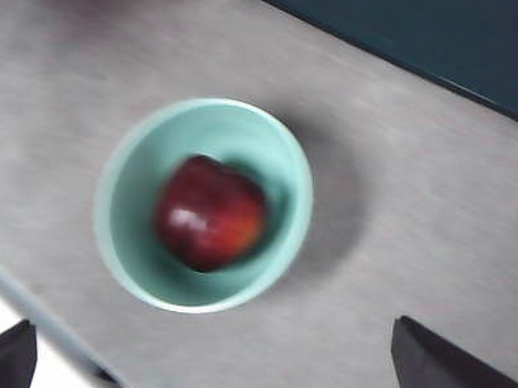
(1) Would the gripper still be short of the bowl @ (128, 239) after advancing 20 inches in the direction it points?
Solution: No
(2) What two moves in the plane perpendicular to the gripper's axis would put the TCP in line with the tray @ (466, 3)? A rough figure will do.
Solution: Right: 6 inches, then up: 2 inches
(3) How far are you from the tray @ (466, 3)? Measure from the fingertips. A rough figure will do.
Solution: Approx. 12 inches
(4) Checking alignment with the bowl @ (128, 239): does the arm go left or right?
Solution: Left
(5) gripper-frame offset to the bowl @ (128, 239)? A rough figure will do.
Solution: Left: 2 inches, then down: 3 inches, then forward: 8 inches
